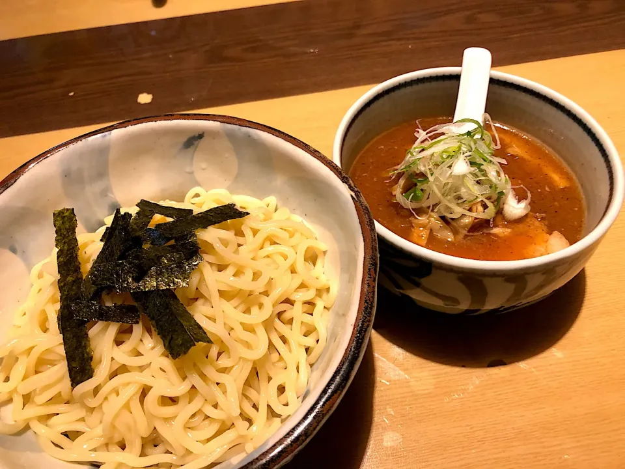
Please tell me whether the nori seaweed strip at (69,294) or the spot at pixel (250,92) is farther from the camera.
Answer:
spot at pixel (250,92)
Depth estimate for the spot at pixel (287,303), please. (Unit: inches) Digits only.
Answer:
13.3
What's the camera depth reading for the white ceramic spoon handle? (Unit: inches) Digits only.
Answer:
15.3
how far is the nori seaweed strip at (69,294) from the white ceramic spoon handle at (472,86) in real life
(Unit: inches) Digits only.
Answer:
9.6
